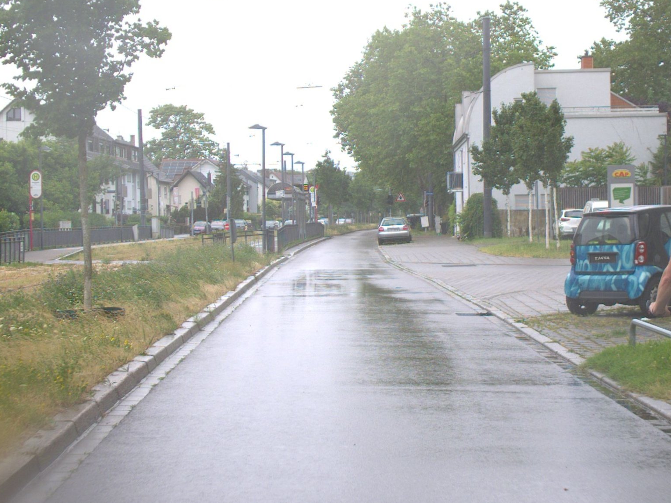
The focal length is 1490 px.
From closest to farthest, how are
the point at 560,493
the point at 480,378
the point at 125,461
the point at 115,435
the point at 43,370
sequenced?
the point at 560,493, the point at 125,461, the point at 115,435, the point at 43,370, the point at 480,378

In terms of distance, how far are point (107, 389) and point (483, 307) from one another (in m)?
13.0

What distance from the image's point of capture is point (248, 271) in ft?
109

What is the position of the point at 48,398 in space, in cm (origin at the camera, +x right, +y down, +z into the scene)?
(-209, 107, 1086)

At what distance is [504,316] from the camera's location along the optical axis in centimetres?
2202

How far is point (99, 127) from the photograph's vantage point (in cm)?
1782

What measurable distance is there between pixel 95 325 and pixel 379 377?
12.6 ft

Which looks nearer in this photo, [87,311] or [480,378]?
[480,378]

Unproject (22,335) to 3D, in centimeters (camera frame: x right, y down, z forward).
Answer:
(-331, 88, 1578)

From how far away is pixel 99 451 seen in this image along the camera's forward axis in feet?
31.3

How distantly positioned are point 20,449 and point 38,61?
989 centimetres

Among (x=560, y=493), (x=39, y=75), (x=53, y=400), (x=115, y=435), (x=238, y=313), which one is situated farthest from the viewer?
(x=238, y=313)

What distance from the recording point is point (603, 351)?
1631cm

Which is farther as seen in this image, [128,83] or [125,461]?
[128,83]

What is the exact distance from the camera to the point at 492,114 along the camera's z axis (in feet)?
261

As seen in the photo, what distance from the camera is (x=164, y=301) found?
20.8m

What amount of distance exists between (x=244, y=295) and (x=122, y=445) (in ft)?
52.8

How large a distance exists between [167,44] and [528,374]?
5948 millimetres

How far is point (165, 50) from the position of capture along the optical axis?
16968 millimetres

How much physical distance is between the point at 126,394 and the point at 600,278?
1068 cm

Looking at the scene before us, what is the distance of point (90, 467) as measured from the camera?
28.9ft

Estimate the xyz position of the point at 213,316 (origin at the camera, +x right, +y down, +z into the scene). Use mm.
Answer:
(-1591, 836, 19444)

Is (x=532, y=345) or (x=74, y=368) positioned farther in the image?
(x=532, y=345)
